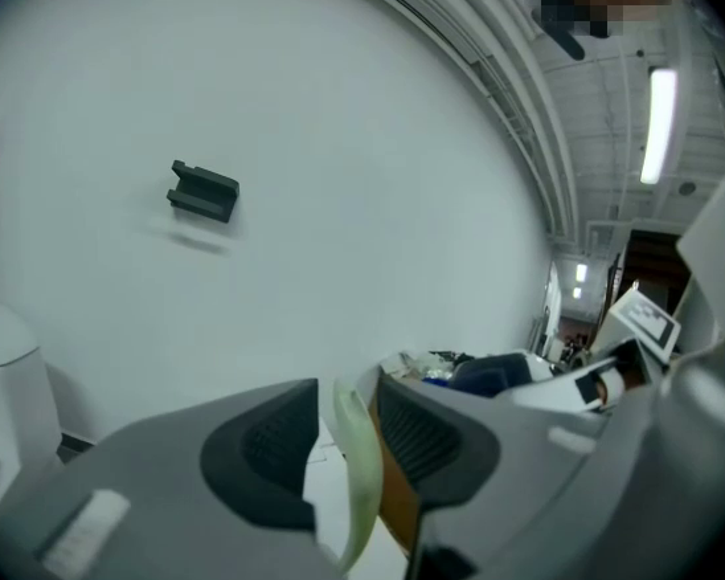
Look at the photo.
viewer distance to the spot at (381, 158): 70 centimeters
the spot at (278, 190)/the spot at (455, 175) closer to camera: The spot at (278, 190)
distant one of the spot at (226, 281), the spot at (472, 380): The spot at (226, 281)
